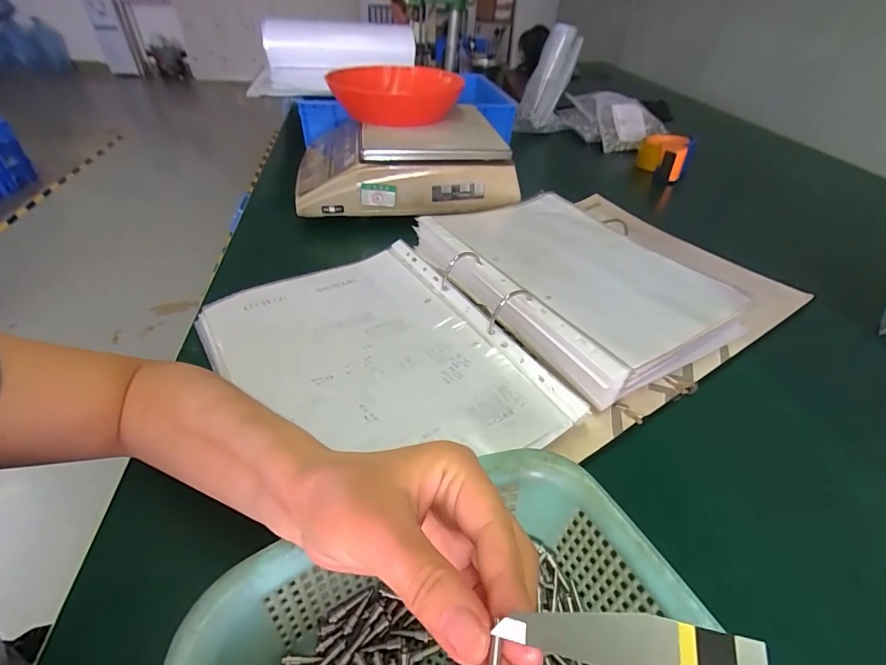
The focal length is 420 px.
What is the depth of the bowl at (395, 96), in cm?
62.1
